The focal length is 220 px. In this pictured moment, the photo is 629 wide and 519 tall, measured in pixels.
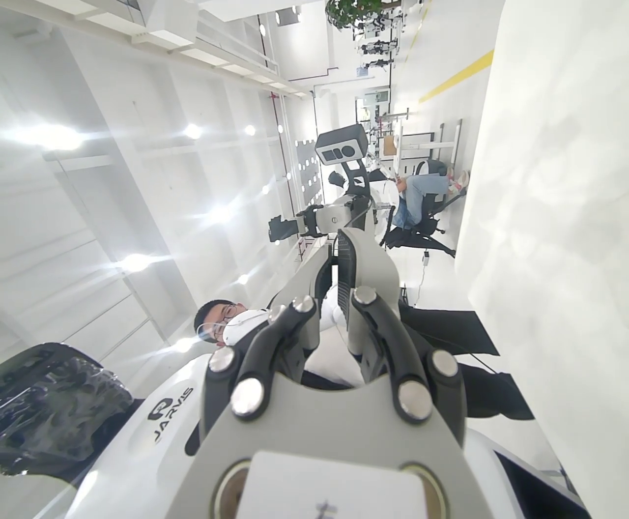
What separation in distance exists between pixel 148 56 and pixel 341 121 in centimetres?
449.9

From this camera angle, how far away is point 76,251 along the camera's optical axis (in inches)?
123.11

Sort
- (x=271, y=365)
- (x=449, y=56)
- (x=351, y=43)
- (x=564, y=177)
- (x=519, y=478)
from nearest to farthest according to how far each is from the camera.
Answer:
(x=271, y=365) < (x=564, y=177) < (x=519, y=478) < (x=449, y=56) < (x=351, y=43)

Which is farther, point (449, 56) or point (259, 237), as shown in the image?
point (259, 237)

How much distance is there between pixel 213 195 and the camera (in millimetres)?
4846

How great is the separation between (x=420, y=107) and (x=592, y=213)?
202.19 inches

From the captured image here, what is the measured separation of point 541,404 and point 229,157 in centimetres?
615.6

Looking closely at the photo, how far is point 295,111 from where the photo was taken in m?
6.82

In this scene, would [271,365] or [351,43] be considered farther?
[351,43]

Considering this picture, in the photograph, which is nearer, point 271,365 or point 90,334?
point 271,365

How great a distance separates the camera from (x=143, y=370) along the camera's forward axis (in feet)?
11.90

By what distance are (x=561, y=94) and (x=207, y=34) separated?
22.139 ft

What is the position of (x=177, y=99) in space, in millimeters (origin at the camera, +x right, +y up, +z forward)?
(-3147, 2905, 4425)

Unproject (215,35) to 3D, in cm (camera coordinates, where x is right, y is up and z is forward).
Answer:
(-256.9, 454.4, 479.1)

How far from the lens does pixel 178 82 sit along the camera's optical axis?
14.569 feet

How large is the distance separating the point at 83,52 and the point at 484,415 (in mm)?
6357

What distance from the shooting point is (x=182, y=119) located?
4537 millimetres

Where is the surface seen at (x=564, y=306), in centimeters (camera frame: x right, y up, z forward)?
(26.4, -7.3, 25.0)

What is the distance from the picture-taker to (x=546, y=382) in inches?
10.68

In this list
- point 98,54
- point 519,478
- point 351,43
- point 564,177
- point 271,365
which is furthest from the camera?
point 351,43

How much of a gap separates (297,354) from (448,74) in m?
3.75

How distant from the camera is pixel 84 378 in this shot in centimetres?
41.7

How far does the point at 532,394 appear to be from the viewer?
11.59 inches
